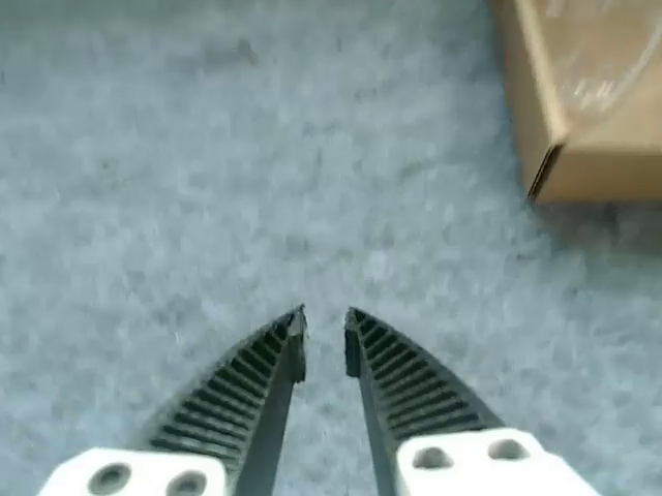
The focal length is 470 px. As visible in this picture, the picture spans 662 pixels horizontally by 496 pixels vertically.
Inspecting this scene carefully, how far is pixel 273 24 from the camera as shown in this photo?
0.265 metres

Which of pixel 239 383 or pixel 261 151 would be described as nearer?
pixel 239 383

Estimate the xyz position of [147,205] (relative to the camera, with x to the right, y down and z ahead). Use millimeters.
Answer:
(-86, -20, 219)

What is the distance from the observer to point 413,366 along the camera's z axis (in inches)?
3.95

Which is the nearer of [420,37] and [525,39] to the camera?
[525,39]

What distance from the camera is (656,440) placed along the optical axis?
0.153 metres

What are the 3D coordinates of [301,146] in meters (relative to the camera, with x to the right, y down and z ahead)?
(-0.014, -0.049, 0.224)

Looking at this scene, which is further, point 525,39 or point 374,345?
point 525,39

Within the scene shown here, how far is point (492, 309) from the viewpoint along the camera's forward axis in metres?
0.179

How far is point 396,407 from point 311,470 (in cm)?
8.8

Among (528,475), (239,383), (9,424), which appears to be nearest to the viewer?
(528,475)

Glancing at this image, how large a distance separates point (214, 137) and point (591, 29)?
7.70 inches

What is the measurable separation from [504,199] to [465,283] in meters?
0.042

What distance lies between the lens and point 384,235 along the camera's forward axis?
198mm

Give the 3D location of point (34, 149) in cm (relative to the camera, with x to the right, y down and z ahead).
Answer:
(-15.4, -5.1, 24.4)

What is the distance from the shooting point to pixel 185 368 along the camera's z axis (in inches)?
7.18

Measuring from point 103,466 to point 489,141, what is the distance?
0.640 feet

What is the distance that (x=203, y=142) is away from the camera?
23.2cm

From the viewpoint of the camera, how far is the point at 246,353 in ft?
0.356

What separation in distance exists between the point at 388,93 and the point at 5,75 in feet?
0.734

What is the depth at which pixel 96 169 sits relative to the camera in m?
0.232

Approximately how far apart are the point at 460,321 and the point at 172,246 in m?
0.127

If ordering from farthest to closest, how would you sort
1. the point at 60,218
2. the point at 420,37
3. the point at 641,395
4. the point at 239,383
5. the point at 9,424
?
the point at 420,37
the point at 60,218
the point at 9,424
the point at 641,395
the point at 239,383
